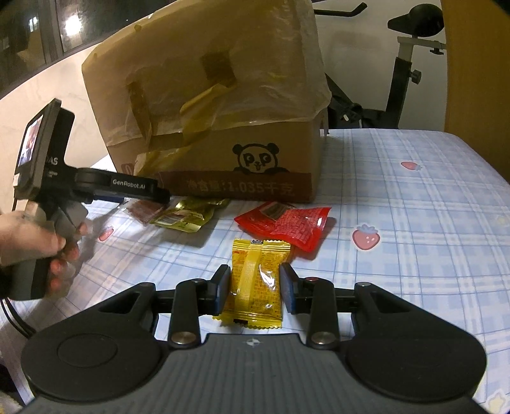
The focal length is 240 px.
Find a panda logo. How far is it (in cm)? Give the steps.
Position in the image: (255, 158)
Edge pixels: (260, 143), (260, 173)
Size in the image = 173 − 143 = 30 px
Real size ≈ 2.9 cm
Depth = focal length × real size ÷ size in the image = 240 × 2.9 ÷ 30 = 23.2 cm
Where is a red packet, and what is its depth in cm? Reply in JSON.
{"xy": [273, 220], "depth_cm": 21.9}
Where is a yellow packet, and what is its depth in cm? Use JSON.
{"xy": [254, 302], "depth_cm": 13.0}
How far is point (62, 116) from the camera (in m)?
0.17
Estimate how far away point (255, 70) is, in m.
0.17
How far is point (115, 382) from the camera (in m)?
0.04
